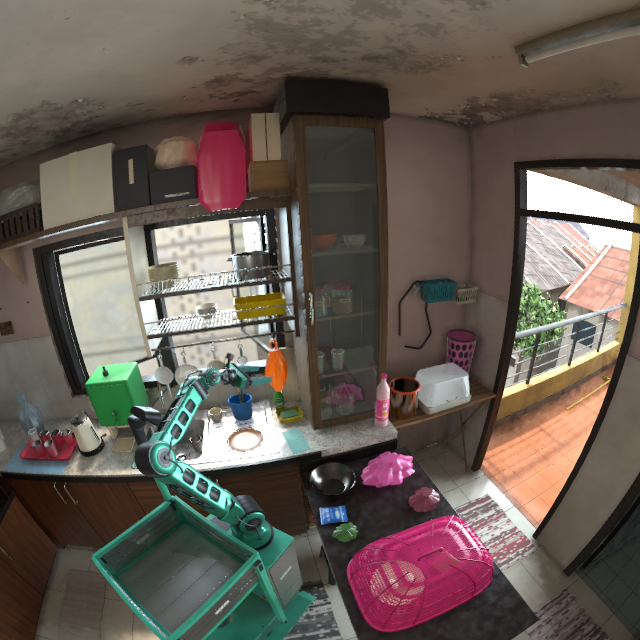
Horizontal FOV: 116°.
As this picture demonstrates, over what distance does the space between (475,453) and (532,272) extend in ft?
50.66

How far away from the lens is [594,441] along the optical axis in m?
1.14

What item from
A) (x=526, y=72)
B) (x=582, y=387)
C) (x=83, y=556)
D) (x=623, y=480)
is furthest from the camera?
(x=582, y=387)

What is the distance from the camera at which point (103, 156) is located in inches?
42.76

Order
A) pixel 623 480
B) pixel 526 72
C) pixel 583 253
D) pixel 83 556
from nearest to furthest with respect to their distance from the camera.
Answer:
pixel 526 72 → pixel 623 480 → pixel 83 556 → pixel 583 253

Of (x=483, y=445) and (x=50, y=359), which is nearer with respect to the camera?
(x=50, y=359)

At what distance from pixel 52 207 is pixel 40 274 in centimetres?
59.0

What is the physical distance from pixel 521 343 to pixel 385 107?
9889 mm

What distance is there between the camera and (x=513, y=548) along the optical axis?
1.45 metres

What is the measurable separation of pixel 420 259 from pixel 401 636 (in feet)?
6.68

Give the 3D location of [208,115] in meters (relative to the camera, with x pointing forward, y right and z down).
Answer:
(1.399, -0.609, -1.117)

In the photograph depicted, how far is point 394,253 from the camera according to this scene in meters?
1.94

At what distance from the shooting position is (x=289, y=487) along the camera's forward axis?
1.59 m

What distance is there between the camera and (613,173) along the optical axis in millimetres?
2088

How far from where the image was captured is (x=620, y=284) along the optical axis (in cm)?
972.3

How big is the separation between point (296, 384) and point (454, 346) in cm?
112.6

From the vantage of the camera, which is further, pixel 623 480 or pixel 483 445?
pixel 483 445

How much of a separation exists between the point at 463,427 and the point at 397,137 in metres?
2.27

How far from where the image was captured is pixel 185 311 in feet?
23.33

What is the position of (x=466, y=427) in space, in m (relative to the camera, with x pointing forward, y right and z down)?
(2.329, 1.219, 0.894)

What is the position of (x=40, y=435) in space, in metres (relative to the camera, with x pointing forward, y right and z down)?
(1.346, -1.770, 0.731)

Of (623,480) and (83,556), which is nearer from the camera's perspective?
(623,480)

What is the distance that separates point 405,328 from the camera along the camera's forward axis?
2.13 metres
